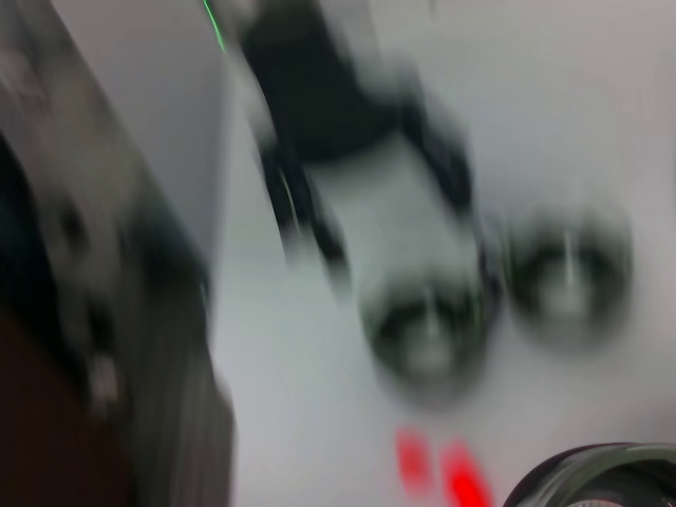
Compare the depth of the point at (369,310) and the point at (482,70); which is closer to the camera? point at (369,310)
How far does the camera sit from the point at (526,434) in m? 0.408
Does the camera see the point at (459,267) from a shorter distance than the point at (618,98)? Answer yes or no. Yes.
